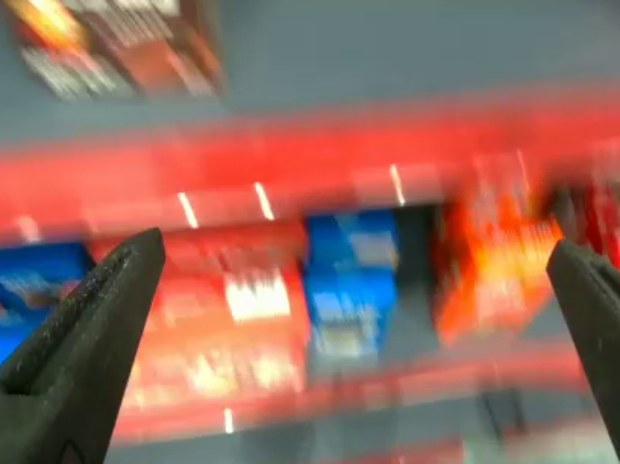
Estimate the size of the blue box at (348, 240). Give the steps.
Physical size ~ 9.5 cm
Edge pixels: (310, 242), (396, 239)
Size in the image = sqrt((396 - 310)**2 + (242 - 239)**2) = 86 px
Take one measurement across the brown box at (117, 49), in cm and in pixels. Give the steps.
Physical size ~ 8.4 cm
Edge pixels: (21, 49), (214, 49)
Size in the image = 214 - 21 = 193 px
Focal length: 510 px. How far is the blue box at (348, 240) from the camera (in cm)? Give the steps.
Depth = focal length * physical size / size in the image = 510 * 9.5 / 86 = 56.3 cm
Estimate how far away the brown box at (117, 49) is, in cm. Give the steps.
Depth = focal length * physical size / size in the image = 510 * 8.4 / 193 = 22.2 cm
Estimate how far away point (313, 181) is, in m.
0.26
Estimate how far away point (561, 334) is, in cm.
65.3
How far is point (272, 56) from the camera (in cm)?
26.8
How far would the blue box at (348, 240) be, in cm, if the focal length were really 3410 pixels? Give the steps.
Depth = focal length * physical size / size in the image = 3410 * 9.5 / 86 = 376.7 cm
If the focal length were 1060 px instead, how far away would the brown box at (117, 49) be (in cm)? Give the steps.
Depth = focal length * physical size / size in the image = 1060 * 8.4 / 193 = 46.1 cm
